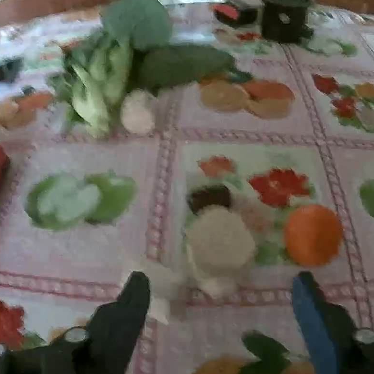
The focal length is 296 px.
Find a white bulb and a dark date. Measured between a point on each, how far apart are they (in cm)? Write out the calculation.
White bulb: pixel (138, 110), depth ~ 20.7 cm
Dark date: pixel (208, 197), depth ~ 17.5 cm
Offset in the image plane ~ 8.5 cm
Depth offset = 20.7 - 17.5 = 3.2 cm
Distance = sqrt(offset in the image plane**2 + depth offset**2) = sqrt(8.5**2 + 3.2**2) = 9.1 cm
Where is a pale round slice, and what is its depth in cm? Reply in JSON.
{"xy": [219, 240], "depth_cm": 14.3}
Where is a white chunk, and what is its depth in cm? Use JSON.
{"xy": [157, 288], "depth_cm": 14.7}
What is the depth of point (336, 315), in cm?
8.8
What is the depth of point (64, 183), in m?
0.193
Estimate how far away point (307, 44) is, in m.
0.334
